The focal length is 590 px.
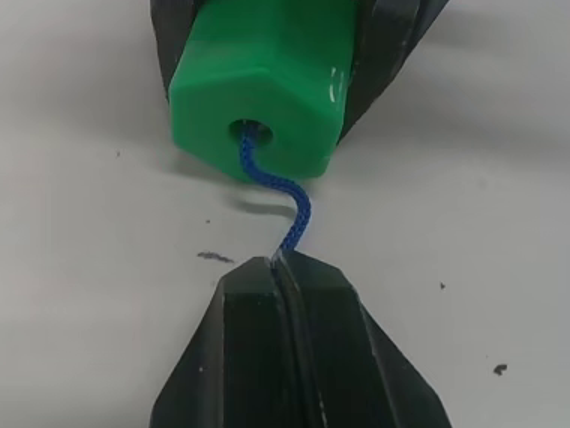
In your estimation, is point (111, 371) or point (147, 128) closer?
point (111, 371)

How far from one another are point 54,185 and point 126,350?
37 mm

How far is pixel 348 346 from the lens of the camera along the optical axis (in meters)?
0.07

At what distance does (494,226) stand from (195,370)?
0.230 feet

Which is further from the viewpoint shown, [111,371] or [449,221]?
[449,221]

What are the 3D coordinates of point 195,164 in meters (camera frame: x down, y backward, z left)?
(-0.010, -0.115, 0.018)

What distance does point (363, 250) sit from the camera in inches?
4.31

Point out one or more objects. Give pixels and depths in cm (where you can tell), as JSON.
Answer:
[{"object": "lace", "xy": [303, 206]}, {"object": "green block", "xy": [267, 63], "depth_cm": 8.8}]

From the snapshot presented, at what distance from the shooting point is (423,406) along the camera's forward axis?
0.07 meters

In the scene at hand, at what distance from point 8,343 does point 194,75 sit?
0.05 m

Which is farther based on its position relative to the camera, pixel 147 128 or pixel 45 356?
pixel 147 128

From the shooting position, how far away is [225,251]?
10.5 centimetres

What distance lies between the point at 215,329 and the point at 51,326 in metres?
0.04

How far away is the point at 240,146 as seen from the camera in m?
0.10

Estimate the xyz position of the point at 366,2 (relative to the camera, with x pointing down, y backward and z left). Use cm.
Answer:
(-3.6, -10.3, -1.4)

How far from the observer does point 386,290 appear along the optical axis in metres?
0.11

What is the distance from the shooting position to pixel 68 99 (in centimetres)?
12.1

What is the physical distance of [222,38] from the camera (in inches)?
3.71
